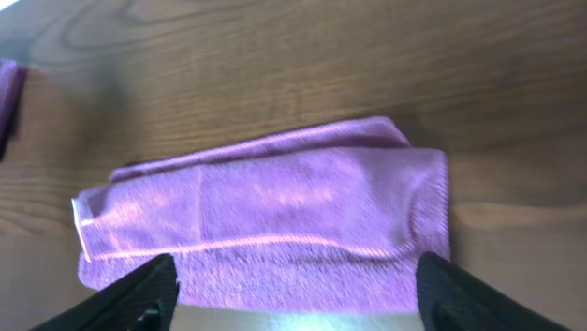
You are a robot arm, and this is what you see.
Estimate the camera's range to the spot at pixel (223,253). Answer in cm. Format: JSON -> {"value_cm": 21.9}
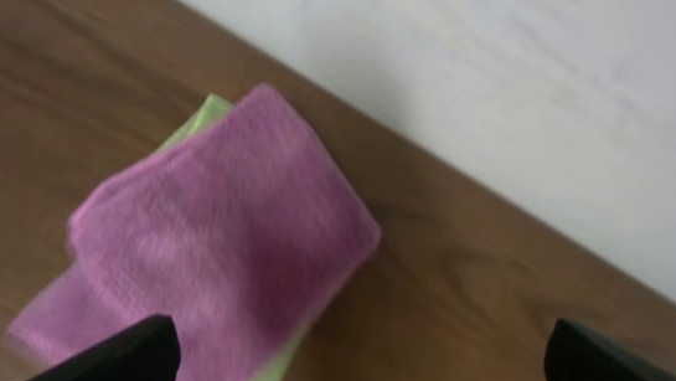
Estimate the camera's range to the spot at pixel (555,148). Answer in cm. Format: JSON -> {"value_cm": 37.7}
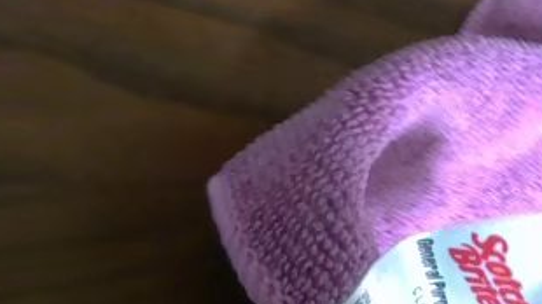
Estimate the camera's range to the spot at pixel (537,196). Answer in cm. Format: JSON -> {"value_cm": 14.3}
